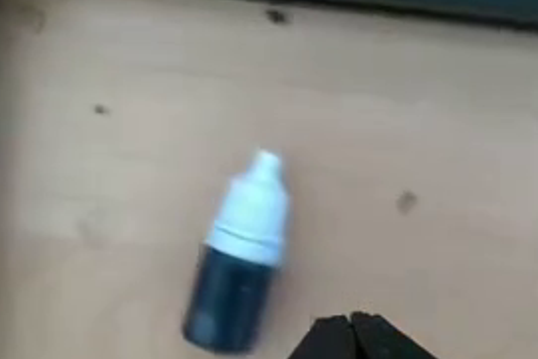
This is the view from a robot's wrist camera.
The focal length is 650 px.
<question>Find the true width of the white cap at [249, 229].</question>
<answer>1.4 centimetres.</answer>
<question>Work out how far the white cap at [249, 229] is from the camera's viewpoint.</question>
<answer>14.7 centimetres.</answer>
